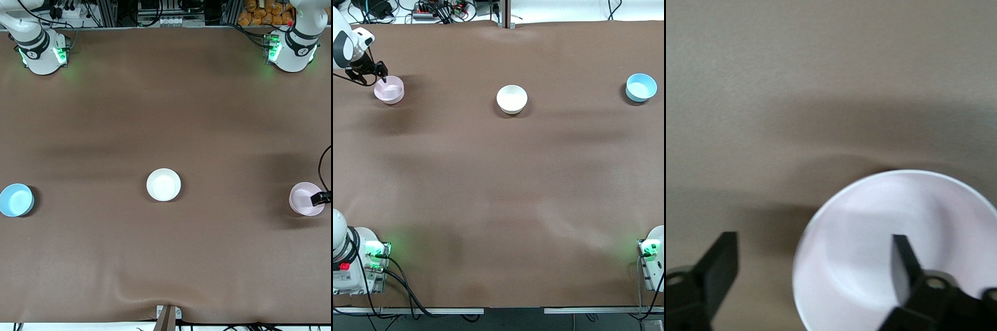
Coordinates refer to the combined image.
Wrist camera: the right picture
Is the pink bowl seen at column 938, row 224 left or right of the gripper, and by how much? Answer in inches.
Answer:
right 3.1
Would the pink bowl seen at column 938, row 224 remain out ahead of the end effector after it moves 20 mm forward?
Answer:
Yes.
